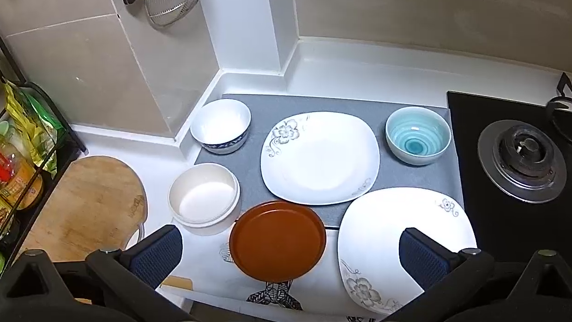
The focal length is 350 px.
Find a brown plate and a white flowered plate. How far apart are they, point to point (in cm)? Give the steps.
Brown plate: at (277, 240), depth ≈ 52.2 cm
White flowered plate: at (321, 159), depth ≈ 62.3 cm
Difference across the image ≈ 14.3 cm
Depth difference = 62.3 - 52.2 = 10.1 cm
Distance = √(difference across the image² + depth difference²) = √(14.3² + 10.1²) = 17.5 cm
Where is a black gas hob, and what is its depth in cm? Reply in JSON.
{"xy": [567, 194], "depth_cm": 50.0}
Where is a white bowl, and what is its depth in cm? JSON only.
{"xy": [221, 124], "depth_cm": 65.8}
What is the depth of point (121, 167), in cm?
66.0
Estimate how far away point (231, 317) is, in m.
0.45
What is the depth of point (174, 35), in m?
0.57
